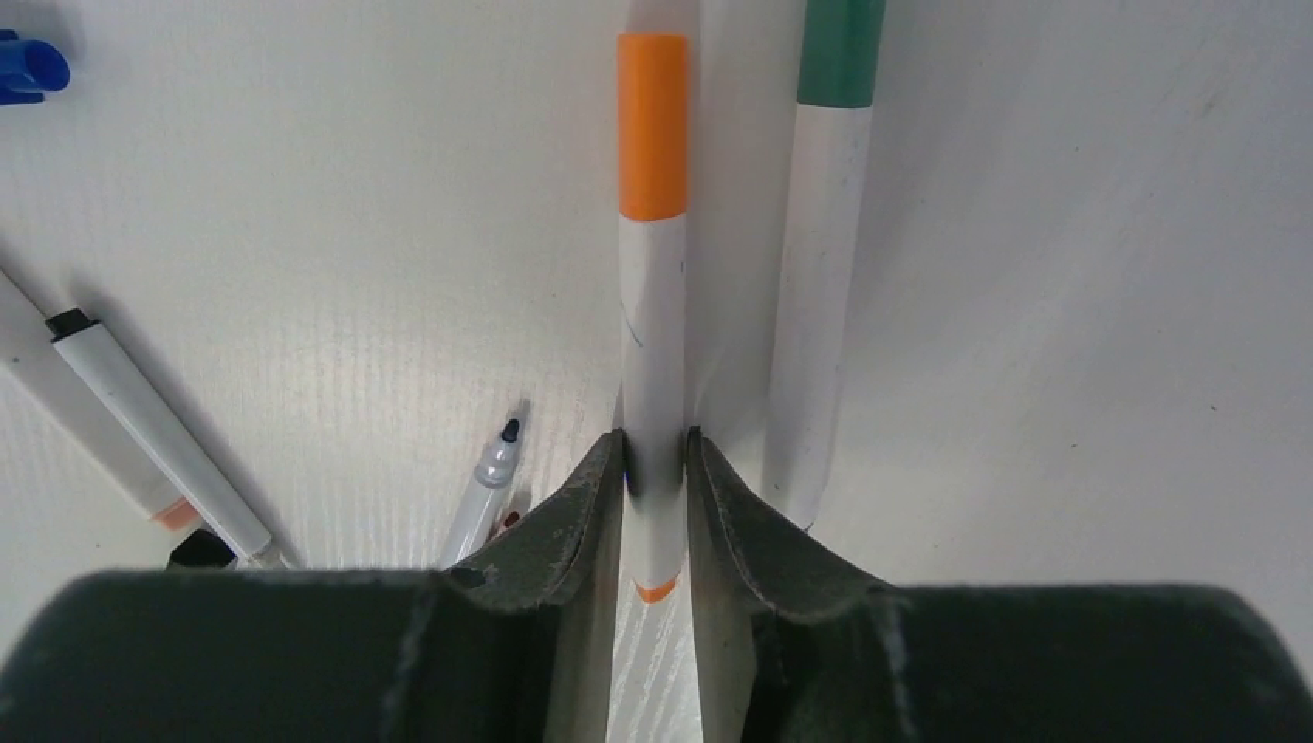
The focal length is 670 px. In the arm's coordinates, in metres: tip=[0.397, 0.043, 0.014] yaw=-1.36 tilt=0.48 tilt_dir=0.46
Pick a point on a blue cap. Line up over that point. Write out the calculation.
Blue cap: at (34, 68)
Where the gripper would land: (654, 447)
Error right in the image ≈ -0.115 m
Error up in the image ≈ 0.076 m
Image right, in the arm's axes = (cos(yaw), sin(yaw)) = (cos(-1.36), sin(-1.36)) = (0.209, -0.978)
Image up, in the arm's axes = (-sin(yaw), cos(yaw)) = (0.978, 0.209)
Move = error right × image right + error up × image up = -0.115 × (0.209, -0.978) + 0.076 × (0.978, 0.209) = (0.050, 0.128) m
Goal = tip + move = (0.397, 0.043) + (0.050, 0.128) = (0.447, 0.171) m
Distance to move = √(0.050² + 0.128²) = 0.137 m
Lined up before moving (within 0.02 m)? 0.137 ≥ 0.02, so no
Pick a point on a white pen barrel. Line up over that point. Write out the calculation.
White pen barrel: at (98, 359)
Where the gripper would land: (654, 447)
Error right in the image ≈ -0.131 m
Error up in the image ≈ 0.015 m
Image right, in the arm's axes = (cos(yaw), sin(yaw)) = (cos(-1.36), sin(-1.36)) = (0.209, -0.978)
Image up, in the arm's axes = (-sin(yaw), cos(yaw)) = (0.978, 0.209)
Move = error right × image right + error up × image up = -0.131 × (0.209, -0.978) + 0.015 × (0.978, 0.209) = (-0.013, 0.131) m
Goal = tip + move = (0.397, 0.043) + (-0.013, 0.131) = (0.384, 0.174) m
Distance to move = √((-0.013)² + 0.131²) = 0.132 m
Lined up before moving (within 0.02 m)? 0.132 ≥ 0.02, so no
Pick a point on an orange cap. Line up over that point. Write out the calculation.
Orange cap: at (649, 53)
Where the gripper would land: (654, 447)
Error right in the image ≈ 0.000 m
Error up in the image ≈ 0.079 m
Image right, in the arm's axes = (cos(yaw), sin(yaw)) = (cos(-1.36), sin(-1.36)) = (0.209, -0.978)
Image up, in the arm's axes = (-sin(yaw), cos(yaw)) = (0.978, 0.209)
Move = error right × image right + error up × image up = 0.000 × (0.209, -0.978) + 0.079 × (0.978, 0.209) = (0.077, 0.017) m
Goal = tip + move = (0.397, 0.043) + (0.077, 0.017) = (0.474, 0.060) m
Distance to move = √(0.077² + 0.017²) = 0.079 m
Lined up before moving (within 0.02 m)? 0.079 ≥ 0.02, so no
